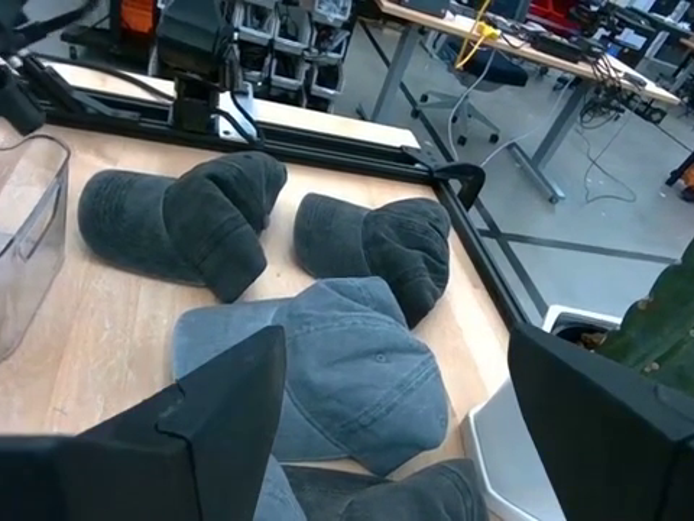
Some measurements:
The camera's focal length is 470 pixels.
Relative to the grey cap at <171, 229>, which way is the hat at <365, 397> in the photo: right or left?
right
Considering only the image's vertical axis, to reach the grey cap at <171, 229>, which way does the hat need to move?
up
